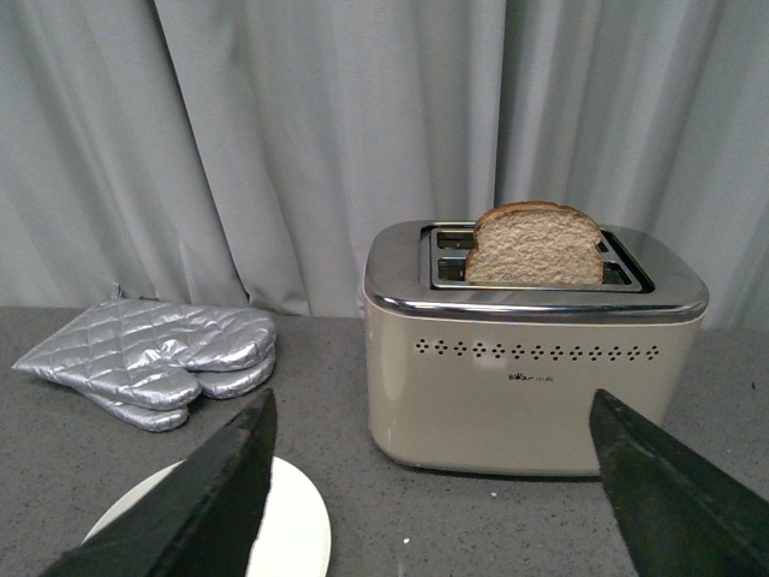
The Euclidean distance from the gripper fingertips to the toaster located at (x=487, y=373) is 25.2 cm.
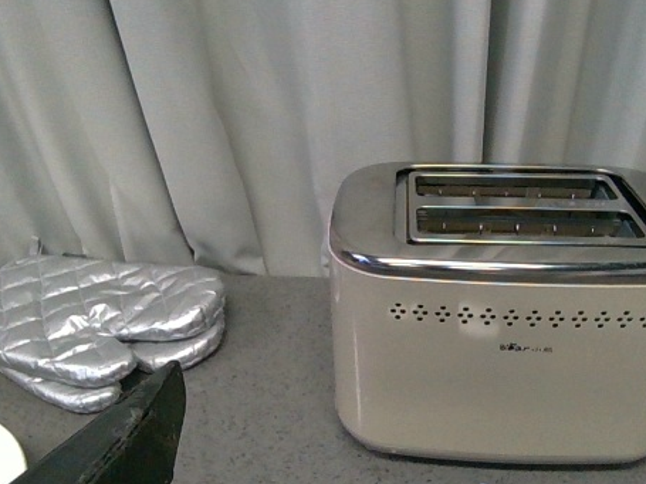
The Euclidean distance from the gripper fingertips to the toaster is 23.7 cm.
